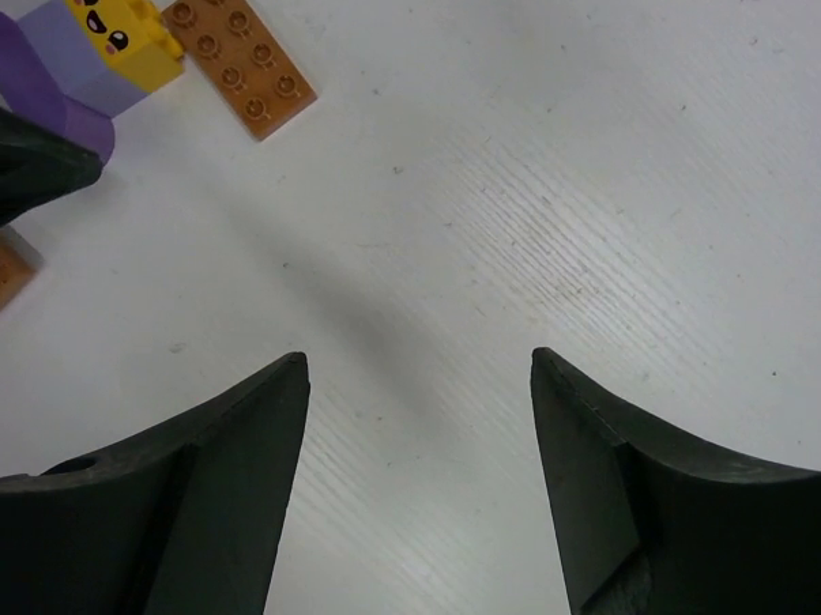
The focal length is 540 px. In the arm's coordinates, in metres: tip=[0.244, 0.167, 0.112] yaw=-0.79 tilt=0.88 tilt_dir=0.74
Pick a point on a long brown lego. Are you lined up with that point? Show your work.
Long brown lego: pixel (213, 22)
Where the gripper would land if lowered straight down: (417, 336)
Error right in the picture ≈ -0.083 m
Error up in the picture ≈ 0.131 m
Picture right, in the arm's axes = (cos(yaw), sin(yaw)) = (cos(-0.79), sin(-0.79)) = (0.704, -0.710)
Picture up, in the arm's axes = (-sin(yaw), cos(yaw)) = (0.710, 0.704)
Move = error right × picture right + error up × picture up = -0.083 × (0.704, -0.710) + 0.131 × (0.710, 0.704) = (0.035, 0.151) m
Target = tip + move = (0.244, 0.167) + (0.035, 0.151) = (0.279, 0.318) m
Length of the move = √(0.035² + 0.151²) = 0.155 m
Lined up (within 0.02 m)? 0.155 ≥ 0.02, so no
